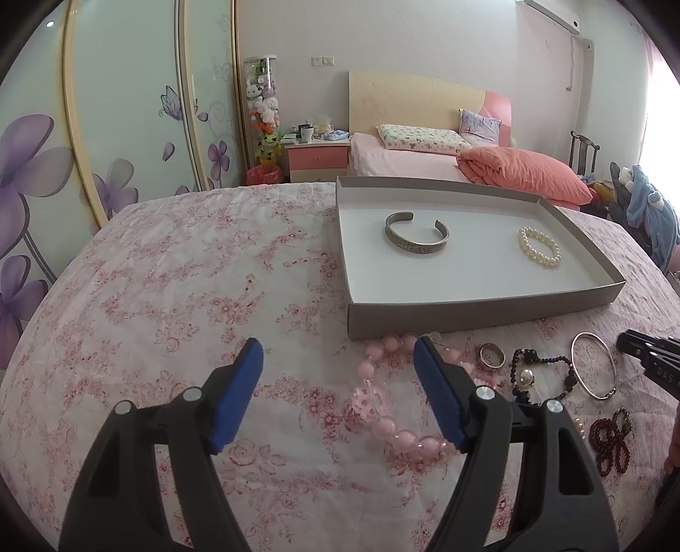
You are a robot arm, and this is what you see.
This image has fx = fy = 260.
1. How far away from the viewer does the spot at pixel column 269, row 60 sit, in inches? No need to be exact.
54 inches
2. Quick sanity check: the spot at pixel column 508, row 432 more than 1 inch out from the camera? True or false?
true
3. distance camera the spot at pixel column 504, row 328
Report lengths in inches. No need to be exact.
7 inches
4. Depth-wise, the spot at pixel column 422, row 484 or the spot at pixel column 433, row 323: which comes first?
the spot at pixel column 422, row 484
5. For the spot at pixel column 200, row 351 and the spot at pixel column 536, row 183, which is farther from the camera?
the spot at pixel column 536, row 183
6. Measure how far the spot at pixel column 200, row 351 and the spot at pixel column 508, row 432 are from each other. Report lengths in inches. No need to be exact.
7 inches
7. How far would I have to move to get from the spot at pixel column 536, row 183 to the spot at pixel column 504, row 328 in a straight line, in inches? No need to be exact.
47 inches
